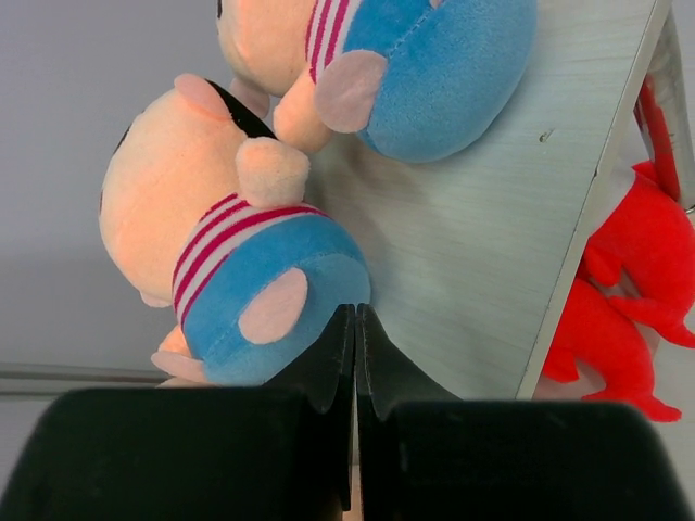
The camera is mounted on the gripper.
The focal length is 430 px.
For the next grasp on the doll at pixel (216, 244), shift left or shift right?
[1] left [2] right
1

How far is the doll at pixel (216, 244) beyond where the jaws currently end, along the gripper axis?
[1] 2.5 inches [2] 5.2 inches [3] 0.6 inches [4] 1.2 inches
4

